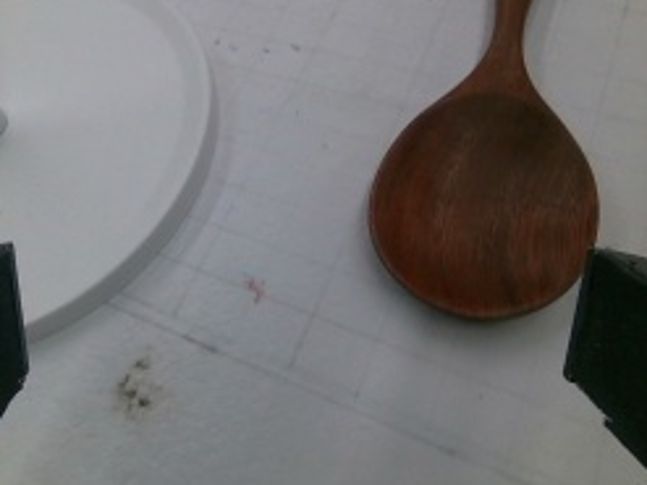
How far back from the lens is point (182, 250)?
211 mm
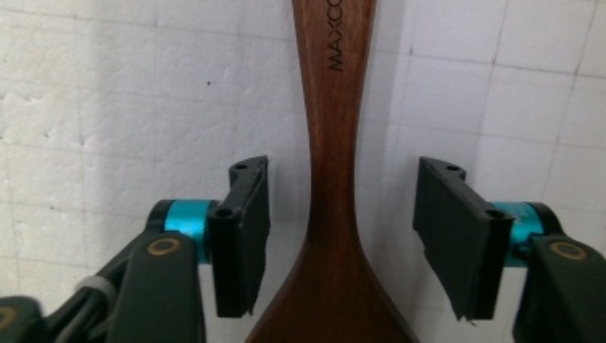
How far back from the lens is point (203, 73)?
100 mm
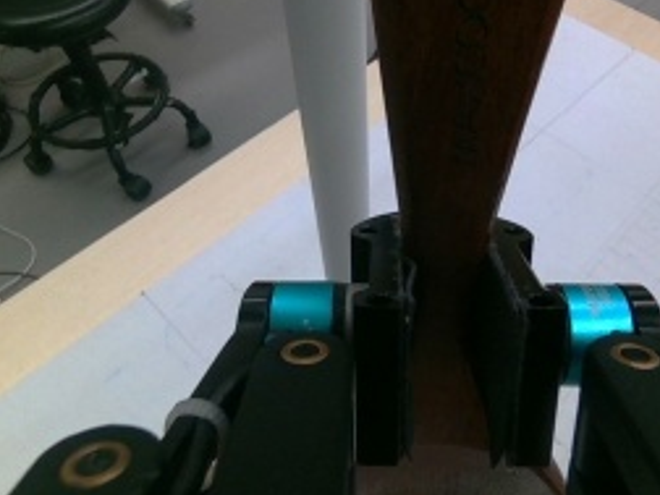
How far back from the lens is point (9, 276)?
1333 mm
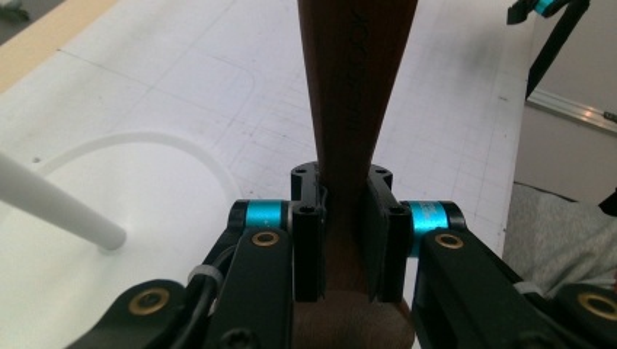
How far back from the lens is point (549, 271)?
336 mm
